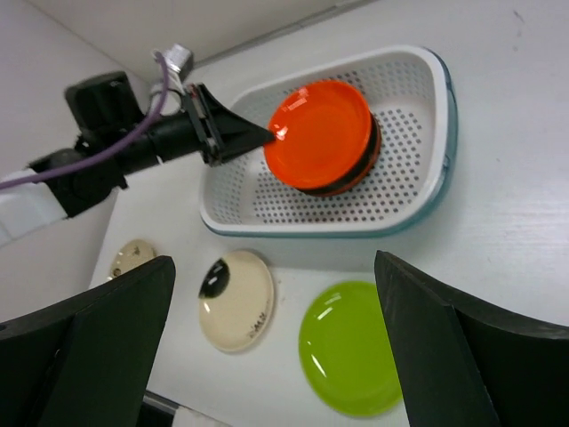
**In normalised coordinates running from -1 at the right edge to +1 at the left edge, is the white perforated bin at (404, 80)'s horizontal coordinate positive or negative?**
negative

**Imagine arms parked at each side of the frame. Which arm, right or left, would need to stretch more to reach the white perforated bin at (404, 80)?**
left

